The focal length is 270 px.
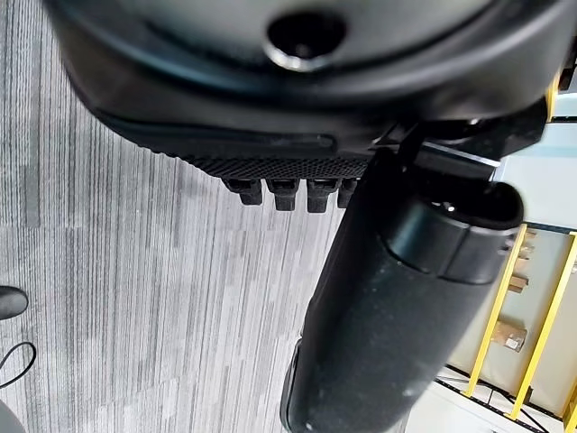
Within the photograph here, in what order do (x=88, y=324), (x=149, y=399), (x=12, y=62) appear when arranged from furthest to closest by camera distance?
(x=149, y=399)
(x=88, y=324)
(x=12, y=62)

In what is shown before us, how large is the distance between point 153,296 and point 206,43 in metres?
0.78

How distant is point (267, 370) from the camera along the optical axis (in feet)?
3.72

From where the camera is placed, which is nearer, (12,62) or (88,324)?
(12,62)

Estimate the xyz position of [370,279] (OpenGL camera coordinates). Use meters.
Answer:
(0.015, -0.011, -0.061)

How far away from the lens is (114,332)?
0.66m

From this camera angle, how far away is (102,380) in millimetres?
671

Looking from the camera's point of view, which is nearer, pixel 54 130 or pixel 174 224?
pixel 54 130

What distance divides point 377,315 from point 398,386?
0.067 feet

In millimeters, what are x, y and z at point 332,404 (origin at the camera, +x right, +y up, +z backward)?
(8, -47, -74)

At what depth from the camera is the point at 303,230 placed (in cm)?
110.9

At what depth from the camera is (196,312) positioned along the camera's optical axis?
2.674ft

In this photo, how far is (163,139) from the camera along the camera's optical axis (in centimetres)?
6.4

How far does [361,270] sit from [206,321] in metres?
0.89

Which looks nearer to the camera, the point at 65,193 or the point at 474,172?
the point at 474,172

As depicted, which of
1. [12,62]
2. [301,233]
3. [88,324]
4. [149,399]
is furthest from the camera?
[301,233]

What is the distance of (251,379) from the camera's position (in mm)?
1072

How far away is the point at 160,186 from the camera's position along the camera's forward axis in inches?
25.58

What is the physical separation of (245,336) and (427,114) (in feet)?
3.44

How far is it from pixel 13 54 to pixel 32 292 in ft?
1.42

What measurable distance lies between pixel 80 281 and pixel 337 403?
0.71 metres

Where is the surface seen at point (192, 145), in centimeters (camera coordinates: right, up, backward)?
(-2.6, 1.9, -6.4)

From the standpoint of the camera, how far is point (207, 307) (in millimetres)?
840
